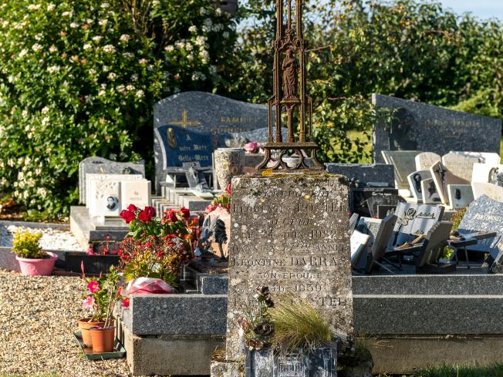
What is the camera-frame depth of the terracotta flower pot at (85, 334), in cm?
660.9
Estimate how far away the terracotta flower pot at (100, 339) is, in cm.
653.5
